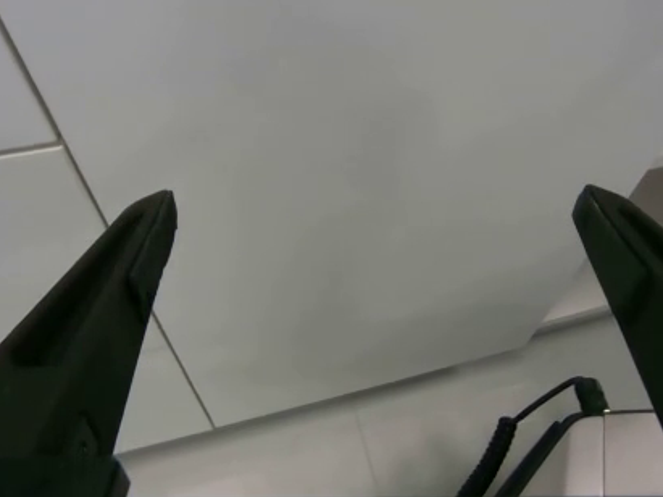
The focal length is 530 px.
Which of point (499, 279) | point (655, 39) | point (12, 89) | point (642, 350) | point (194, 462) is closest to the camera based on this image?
point (642, 350)

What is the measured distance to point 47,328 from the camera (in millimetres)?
83

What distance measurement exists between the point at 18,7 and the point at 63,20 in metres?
0.012

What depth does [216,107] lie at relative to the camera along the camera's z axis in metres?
0.196

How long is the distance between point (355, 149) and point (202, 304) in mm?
139

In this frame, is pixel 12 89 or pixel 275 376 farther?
pixel 275 376

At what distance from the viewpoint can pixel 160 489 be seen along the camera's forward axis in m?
0.600

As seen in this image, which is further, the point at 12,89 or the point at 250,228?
the point at 250,228

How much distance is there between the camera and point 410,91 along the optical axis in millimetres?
215

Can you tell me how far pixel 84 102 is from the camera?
0.587 feet

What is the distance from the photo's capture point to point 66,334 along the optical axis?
85 millimetres

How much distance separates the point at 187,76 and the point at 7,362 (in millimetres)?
130

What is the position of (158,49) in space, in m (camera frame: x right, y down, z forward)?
(-0.056, -0.065, 0.170)

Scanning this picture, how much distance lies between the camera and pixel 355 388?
54.0 centimetres

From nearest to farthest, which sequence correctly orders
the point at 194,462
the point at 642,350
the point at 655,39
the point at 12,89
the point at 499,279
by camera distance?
the point at 642,350, the point at 12,89, the point at 655,39, the point at 499,279, the point at 194,462

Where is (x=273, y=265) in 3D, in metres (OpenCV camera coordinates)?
(-0.032, 0.010, 0.296)

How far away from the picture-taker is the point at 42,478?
0.207ft

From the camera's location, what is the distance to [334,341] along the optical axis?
0.417 m

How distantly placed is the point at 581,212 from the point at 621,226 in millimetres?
16

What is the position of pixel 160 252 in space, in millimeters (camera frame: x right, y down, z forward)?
(-37, 1, 115)

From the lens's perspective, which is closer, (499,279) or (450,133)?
(450,133)

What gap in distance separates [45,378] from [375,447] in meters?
0.601

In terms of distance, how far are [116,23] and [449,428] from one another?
0.600m
